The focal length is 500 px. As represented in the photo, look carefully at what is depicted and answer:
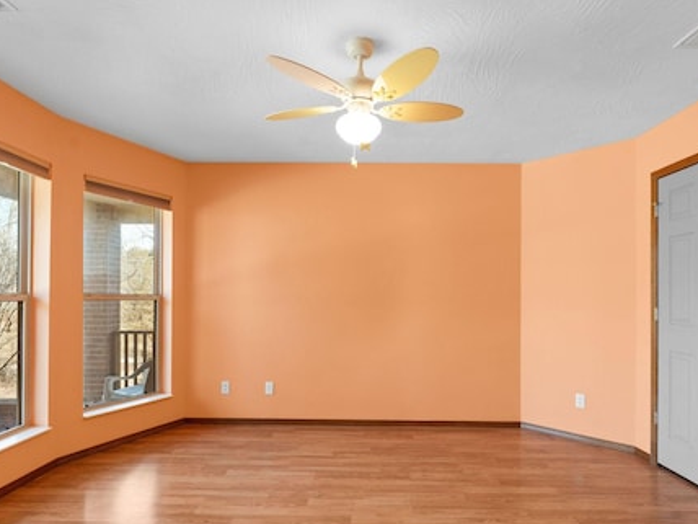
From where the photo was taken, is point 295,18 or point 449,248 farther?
point 449,248

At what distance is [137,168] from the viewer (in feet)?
14.4

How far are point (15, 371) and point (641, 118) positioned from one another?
4684 mm

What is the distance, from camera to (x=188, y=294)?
4.84 metres

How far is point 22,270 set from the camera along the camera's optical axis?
350 cm

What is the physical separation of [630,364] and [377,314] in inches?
85.4

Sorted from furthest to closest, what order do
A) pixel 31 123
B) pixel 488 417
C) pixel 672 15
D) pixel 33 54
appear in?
pixel 488 417 > pixel 31 123 > pixel 33 54 > pixel 672 15

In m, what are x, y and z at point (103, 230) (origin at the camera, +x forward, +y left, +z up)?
(4.26, 2.06, 0.25)

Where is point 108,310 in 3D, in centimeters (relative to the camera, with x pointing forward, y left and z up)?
(423, 203, -42)

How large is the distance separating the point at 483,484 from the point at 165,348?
3040mm

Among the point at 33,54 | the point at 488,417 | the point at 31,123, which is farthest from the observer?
the point at 488,417

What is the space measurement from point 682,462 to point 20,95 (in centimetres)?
498

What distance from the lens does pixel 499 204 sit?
15.6 ft

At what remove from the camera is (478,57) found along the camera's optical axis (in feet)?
8.93

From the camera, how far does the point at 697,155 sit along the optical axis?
3.26 metres

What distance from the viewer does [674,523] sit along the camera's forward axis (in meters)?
2.62

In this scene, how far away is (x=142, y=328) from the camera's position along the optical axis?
4530 millimetres

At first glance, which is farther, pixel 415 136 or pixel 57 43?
pixel 415 136

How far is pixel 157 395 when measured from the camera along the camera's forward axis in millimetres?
4547

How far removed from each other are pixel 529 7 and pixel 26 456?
3852mm

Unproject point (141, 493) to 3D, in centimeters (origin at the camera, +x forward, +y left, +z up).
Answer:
(303, 129, -144)

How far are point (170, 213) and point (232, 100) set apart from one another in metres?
1.76
